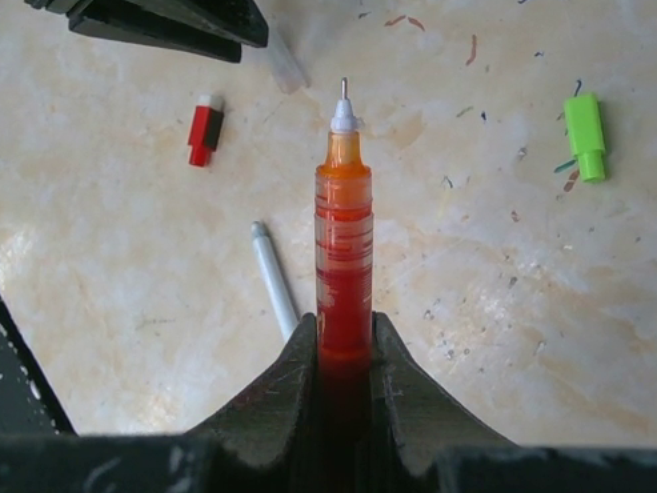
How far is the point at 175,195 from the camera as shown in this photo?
0.35 metres

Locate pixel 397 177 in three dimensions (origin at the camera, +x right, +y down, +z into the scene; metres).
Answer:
(0.034, -0.033, 0.278)

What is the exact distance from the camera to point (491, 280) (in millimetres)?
250

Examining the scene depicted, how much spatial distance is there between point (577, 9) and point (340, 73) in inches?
4.64

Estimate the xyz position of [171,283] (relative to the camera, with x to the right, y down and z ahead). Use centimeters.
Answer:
(-9.2, 2.2, 34.5)

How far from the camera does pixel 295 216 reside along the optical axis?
1.006 feet

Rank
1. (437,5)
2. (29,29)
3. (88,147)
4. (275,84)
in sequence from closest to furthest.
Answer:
(437,5) < (275,84) < (88,147) < (29,29)

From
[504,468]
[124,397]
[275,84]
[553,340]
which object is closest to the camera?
[504,468]

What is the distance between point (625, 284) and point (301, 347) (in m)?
0.16

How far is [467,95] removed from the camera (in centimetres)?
26.4

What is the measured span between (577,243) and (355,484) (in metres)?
0.17

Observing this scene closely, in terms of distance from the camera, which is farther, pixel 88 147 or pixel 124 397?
pixel 88 147

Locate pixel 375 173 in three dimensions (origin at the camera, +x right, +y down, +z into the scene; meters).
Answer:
(0.024, -0.036, 0.285)

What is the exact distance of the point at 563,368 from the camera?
0.23 meters

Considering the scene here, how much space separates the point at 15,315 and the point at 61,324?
0.166 feet

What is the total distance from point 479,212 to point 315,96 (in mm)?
111

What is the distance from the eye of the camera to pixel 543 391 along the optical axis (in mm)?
234

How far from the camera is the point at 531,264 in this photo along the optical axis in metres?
0.24

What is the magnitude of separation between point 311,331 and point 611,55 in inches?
7.48

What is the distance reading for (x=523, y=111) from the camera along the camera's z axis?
0.822 ft

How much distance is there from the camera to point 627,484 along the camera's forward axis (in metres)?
0.03

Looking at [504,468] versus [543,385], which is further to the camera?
[543,385]
